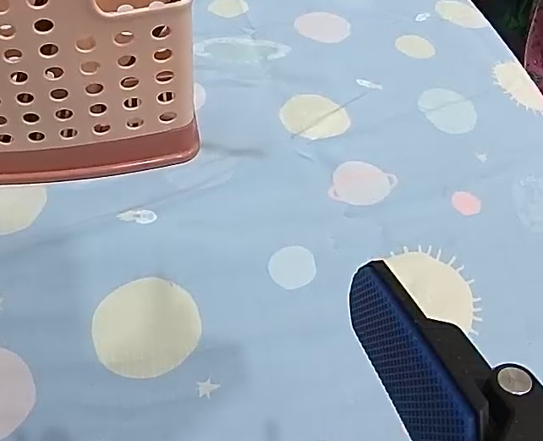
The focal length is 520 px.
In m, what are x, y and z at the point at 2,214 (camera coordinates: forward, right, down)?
(0.272, -0.152, 0.000)

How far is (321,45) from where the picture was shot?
39.8 cm

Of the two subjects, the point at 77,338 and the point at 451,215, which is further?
the point at 451,215

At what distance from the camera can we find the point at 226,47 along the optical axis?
38.5cm

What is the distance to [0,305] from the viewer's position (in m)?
0.24

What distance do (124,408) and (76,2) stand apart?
18.8 centimetres

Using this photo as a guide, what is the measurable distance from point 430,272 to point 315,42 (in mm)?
213

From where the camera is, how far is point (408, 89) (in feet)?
1.22

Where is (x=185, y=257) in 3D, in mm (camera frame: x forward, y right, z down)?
(270, -44, 20)

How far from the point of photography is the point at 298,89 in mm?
361

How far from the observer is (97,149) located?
28.8cm

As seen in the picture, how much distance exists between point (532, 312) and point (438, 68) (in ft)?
0.69

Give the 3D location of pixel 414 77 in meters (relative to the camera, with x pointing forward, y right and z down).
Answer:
(0.382, 0.112, -0.103)

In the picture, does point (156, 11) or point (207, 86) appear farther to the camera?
point (207, 86)

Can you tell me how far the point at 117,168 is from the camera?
298mm

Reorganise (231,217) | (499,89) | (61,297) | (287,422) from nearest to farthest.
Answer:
(287,422) < (61,297) < (231,217) < (499,89)

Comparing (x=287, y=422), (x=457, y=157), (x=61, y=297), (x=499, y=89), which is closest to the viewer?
(x=287, y=422)

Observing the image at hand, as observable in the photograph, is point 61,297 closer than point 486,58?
Yes

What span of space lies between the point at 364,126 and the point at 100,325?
0.680ft

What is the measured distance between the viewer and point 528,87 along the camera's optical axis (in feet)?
1.28

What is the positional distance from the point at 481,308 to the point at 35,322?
23.0cm

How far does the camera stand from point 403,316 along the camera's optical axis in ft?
0.33

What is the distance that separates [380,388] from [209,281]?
10.1cm
